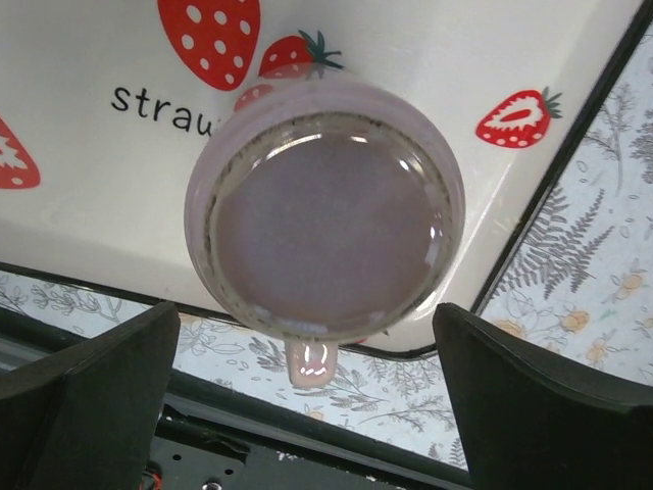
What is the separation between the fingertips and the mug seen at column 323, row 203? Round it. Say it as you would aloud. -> Four centimetres
